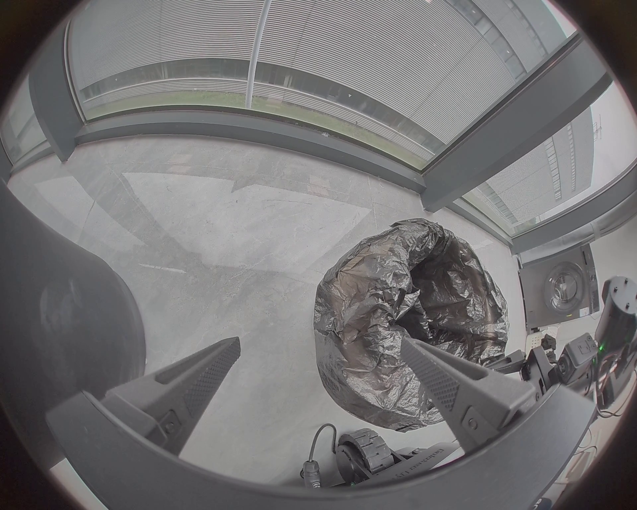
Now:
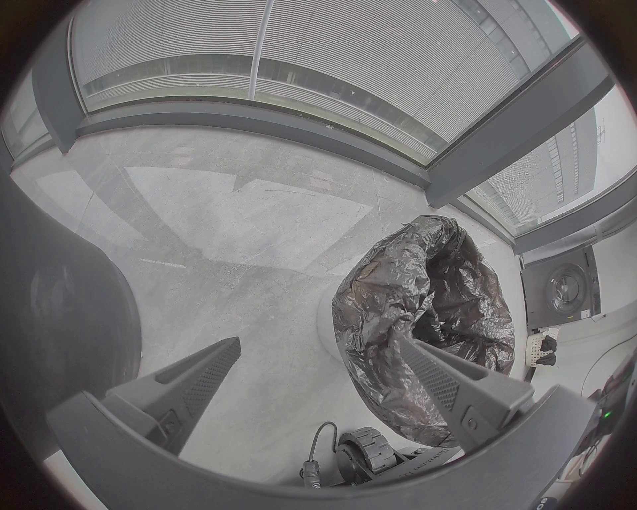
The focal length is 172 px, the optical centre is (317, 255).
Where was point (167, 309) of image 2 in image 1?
[169, 317]
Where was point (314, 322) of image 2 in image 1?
[312, 328]
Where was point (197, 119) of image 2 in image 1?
[194, 129]
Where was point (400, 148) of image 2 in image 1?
[395, 154]
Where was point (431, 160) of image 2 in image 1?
[427, 164]
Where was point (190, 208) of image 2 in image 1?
[190, 218]
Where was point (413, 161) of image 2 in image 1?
[409, 166]
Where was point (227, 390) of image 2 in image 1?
[229, 394]
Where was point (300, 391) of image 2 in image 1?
[299, 394]
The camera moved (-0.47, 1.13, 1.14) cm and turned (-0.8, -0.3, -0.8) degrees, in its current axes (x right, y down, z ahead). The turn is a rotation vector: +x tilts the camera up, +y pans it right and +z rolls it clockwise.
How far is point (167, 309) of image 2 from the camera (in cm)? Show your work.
Same point in image 1: (169, 317)
Lens distortion: too large to triangulate
Depth by eye ≈ 23.9 cm
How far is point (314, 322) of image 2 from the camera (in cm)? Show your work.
Same point in image 1: (312, 328)
Lens distortion: small
With the camera's turn undone = (312, 328) rotated by (0.8, 0.3, 0.8) degrees = (312, 325)
Disparity in y = 325 − 322 = 3 px, too small to triangulate
Depth by eye ≈ 32.0 cm
